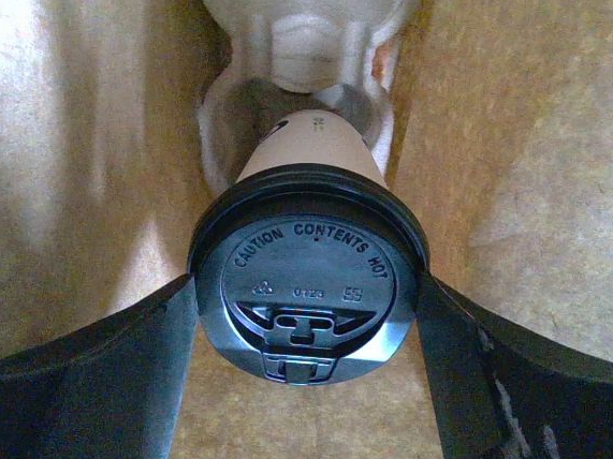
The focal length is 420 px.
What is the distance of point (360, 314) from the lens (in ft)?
0.469

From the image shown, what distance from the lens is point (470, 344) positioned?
0.095m

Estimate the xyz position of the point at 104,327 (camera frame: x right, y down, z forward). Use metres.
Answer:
(-0.044, 0.022, 0.093)

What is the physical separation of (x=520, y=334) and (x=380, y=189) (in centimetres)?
6.2

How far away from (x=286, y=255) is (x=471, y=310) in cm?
5.7

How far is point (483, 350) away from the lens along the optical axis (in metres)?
0.087

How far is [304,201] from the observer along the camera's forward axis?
0.129m

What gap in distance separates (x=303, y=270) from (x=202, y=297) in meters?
0.036

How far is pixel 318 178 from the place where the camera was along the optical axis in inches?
5.14

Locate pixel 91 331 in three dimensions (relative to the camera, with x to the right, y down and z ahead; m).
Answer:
(-0.046, 0.022, 0.090)

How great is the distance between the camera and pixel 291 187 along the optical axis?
13.1cm

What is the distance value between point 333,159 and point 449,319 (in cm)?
7.2

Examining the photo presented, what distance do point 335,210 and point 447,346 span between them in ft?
0.161

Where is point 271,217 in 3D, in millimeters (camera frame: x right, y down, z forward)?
(-10, -4, 125)

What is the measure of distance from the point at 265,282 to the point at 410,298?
49 millimetres

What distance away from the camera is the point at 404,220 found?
0.440 ft

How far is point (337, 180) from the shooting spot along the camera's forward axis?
0.131m

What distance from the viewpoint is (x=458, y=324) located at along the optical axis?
0.339 feet
